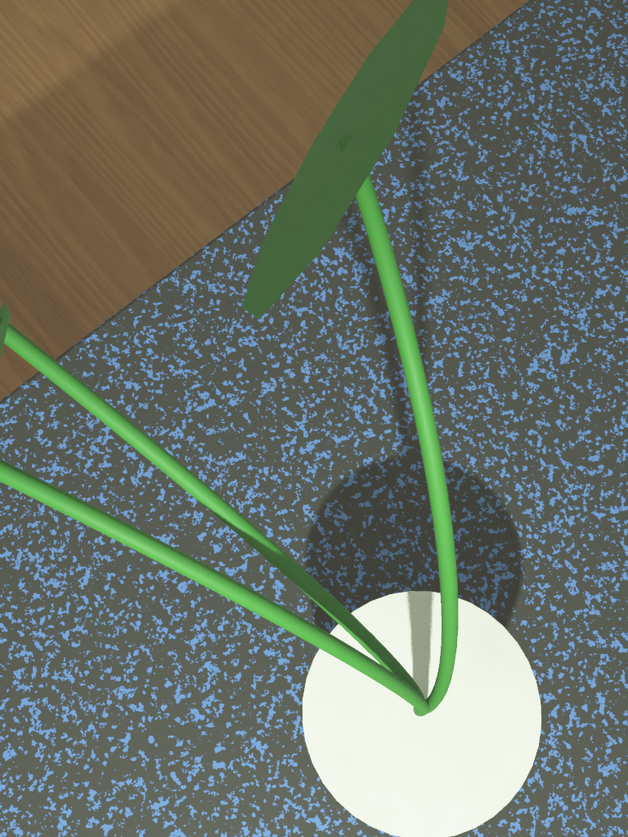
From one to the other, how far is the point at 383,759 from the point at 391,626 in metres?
0.044

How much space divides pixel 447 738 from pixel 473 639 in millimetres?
34

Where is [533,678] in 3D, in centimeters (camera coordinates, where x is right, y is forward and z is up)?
(7.6, 36.7, -9.0)

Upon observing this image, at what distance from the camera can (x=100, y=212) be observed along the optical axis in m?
1.142

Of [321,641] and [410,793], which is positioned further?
[410,793]

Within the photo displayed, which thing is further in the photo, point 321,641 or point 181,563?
point 321,641

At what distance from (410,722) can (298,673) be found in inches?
3.34

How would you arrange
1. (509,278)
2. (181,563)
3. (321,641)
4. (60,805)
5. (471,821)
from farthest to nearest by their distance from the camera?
1. (509,278)
2. (60,805)
3. (471,821)
4. (321,641)
5. (181,563)

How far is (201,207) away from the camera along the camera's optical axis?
1.145m

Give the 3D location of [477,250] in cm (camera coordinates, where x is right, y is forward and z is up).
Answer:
(7.4, 48.6, 7.7)

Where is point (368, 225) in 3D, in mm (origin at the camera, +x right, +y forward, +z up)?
(10, 205, 37)

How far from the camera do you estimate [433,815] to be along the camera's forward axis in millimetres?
355

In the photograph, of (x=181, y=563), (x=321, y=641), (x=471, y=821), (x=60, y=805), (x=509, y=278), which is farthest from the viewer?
(x=509, y=278)

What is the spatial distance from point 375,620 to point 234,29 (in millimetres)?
980

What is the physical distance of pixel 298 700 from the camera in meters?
0.435

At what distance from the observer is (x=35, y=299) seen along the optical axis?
3.661 feet

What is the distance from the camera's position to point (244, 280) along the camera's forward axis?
0.480m

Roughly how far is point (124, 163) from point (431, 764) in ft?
3.028

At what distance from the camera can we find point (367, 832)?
1.388 feet

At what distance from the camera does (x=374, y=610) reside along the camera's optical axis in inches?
14.64

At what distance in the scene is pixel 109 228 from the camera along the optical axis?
1.137 m

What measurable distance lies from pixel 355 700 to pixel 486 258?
0.218m
